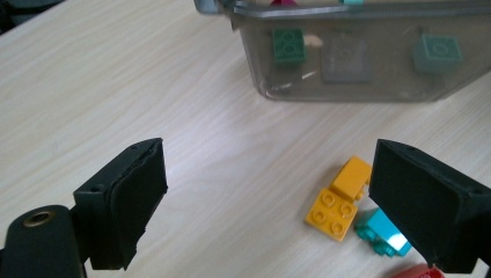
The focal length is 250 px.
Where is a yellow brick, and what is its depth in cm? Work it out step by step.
Position in the image: (329, 217)
Edge pixels: (314, 204), (349, 224)
Size in the image = √((349 - 314)² + (224 - 204)²) = 40 px
True size ≈ 3.1 cm
Depth = focal length · true size / size in the image = 250 · 3.1 / 40 = 19.4 cm
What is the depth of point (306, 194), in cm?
22.9
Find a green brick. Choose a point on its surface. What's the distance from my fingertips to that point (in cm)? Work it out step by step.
Where the fingertips would meet: at (266, 155), depth ≈ 11.4 cm
Green brick: at (291, 55), depth ≈ 18.5 cm
Forward = object depth - fingertip depth = 18.5 - 11.4 = 7.1 cm
Right of the fingertips ≈ 2.4 cm
Down from the fingertips ≈ -6.9 cm
Distance = √(forward² + right² + down²) = √(7.1² + 2.4² + (-6.9)²) = 10.2 cm
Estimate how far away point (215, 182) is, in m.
0.24
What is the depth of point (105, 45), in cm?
32.3
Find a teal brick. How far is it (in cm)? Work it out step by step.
Position in the image: (437, 55)
Edge pixels: (412, 54), (461, 54)
Size in the image = 461 - 412 = 49 px
True size ≈ 3.3 cm
Depth = focal length · true size / size in the image = 250 · 3.3 / 49 = 16.8 cm
